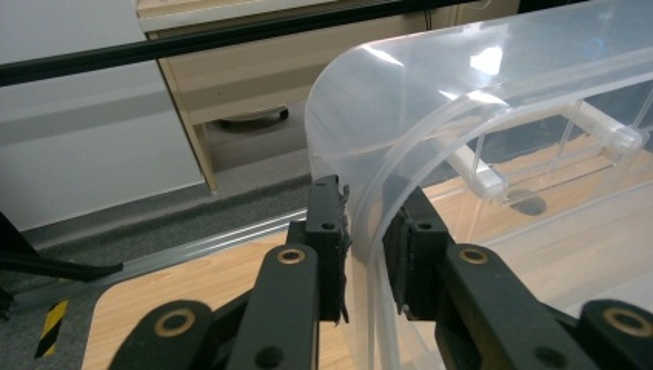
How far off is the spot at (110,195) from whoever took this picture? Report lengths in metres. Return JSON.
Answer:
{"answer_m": 1.32}
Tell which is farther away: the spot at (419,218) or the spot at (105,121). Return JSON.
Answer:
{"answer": "spot at (105,121)"}
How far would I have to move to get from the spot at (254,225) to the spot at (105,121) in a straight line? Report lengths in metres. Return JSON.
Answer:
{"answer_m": 0.64}
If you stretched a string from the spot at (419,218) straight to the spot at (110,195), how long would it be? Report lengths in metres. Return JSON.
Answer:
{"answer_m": 1.52}
